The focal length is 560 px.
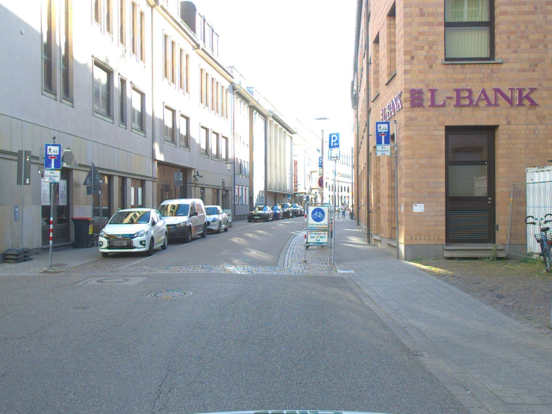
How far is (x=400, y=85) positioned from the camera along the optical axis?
1607 centimetres

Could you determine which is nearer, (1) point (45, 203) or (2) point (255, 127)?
(1) point (45, 203)

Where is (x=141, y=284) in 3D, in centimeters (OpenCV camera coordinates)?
(-263, 144, 1090)

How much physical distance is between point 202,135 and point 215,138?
3.39 m

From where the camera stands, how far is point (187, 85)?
37.4 metres

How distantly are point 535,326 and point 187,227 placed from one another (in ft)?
57.3

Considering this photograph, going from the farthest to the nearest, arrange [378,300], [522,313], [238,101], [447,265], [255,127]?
1. [255,127]
2. [238,101]
3. [447,265]
4. [378,300]
5. [522,313]

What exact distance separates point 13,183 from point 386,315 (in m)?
12.4

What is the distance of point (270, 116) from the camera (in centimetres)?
6669

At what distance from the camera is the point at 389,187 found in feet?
59.5

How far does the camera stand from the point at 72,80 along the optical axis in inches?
794

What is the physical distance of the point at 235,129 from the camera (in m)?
51.0

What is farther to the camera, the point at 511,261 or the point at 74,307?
the point at 511,261

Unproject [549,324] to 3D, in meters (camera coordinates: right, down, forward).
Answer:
(3.46, 1.42, 7.10)

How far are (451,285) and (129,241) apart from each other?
33.7 feet

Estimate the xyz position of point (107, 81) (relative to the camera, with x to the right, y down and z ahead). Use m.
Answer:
(-7.33, -5.22, 24.18)

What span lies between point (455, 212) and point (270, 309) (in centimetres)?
934

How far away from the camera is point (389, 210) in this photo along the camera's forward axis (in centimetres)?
1815

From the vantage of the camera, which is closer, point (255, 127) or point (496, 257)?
point (496, 257)

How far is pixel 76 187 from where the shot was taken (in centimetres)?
2044

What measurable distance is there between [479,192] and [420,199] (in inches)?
71.9

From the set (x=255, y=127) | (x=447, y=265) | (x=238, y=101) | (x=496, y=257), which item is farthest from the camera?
(x=255, y=127)

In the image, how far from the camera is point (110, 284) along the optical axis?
35.3 feet
